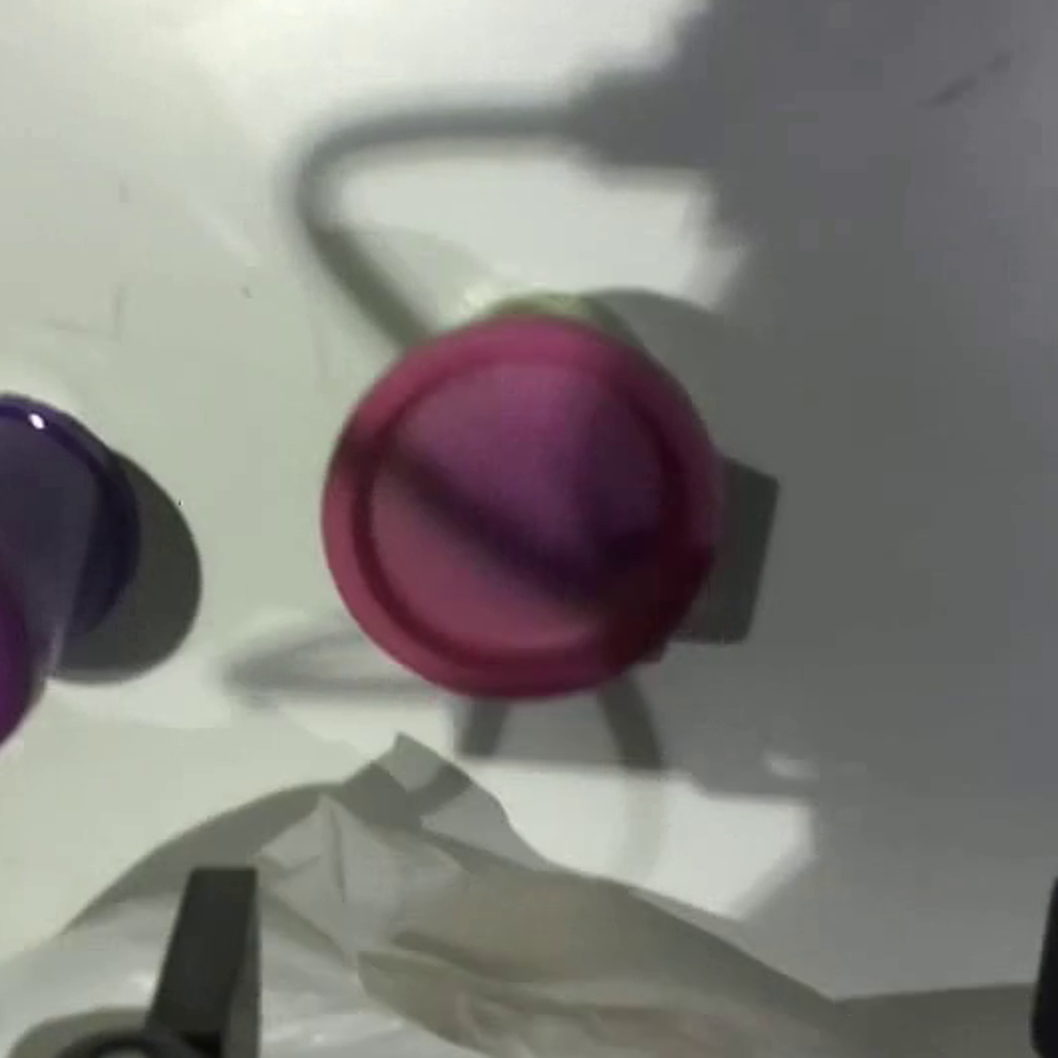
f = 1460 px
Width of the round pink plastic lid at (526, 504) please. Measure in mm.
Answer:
51 millimetres
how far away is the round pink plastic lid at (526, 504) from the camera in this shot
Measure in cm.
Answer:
18.8 centimetres
